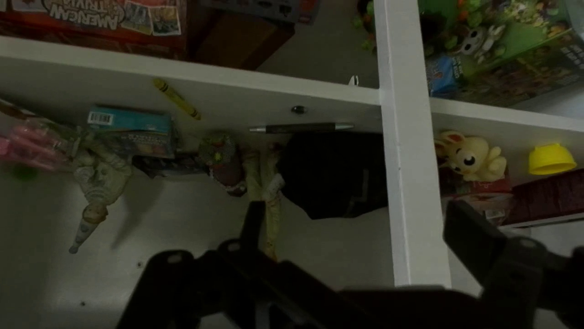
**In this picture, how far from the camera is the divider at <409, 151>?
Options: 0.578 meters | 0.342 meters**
0.342 meters

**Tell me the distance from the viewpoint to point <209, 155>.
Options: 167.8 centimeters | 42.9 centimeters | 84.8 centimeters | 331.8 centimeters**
42.9 centimeters

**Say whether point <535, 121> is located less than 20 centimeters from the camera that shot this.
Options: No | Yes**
No

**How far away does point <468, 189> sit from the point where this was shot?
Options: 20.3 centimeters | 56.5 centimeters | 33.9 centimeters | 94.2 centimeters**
56.5 centimeters

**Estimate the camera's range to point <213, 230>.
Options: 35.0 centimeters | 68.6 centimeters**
68.6 centimeters

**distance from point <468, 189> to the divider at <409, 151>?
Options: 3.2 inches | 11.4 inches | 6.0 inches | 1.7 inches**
11.4 inches

